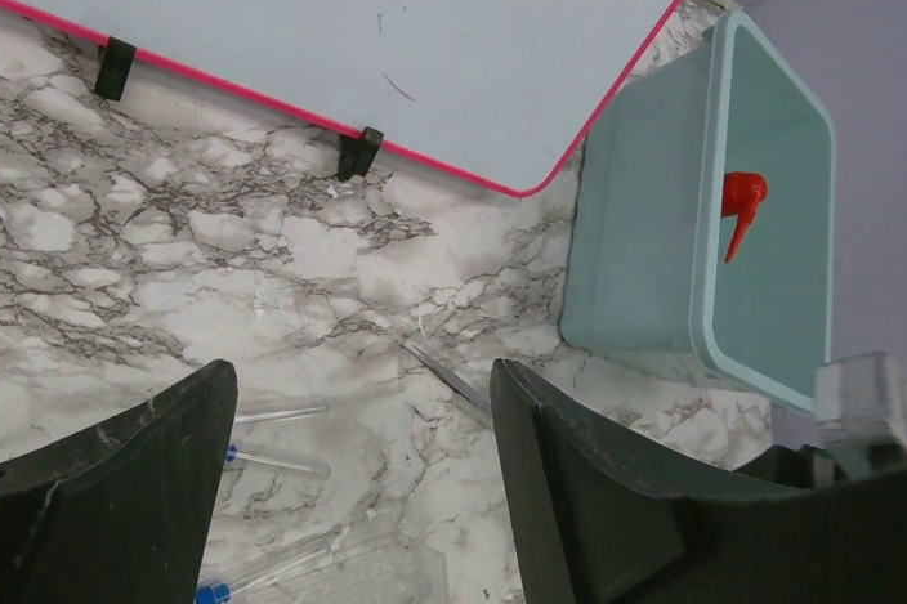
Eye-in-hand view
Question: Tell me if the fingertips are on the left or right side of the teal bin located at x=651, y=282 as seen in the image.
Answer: Left.

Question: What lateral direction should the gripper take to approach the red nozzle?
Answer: Right.

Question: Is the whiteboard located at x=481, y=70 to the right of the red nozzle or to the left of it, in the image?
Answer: Left.

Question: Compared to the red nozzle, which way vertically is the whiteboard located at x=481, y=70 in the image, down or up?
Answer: Up.

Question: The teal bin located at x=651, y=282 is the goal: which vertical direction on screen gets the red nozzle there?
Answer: Down.

